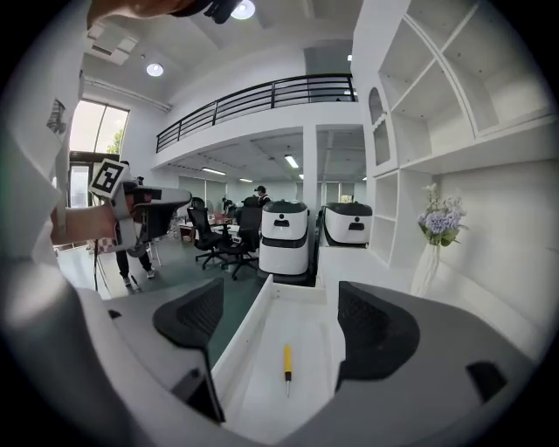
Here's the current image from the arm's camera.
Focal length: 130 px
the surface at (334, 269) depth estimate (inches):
24
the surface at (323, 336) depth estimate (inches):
14
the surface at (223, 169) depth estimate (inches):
184
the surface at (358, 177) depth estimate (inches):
171
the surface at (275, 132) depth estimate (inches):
84
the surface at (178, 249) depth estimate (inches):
105
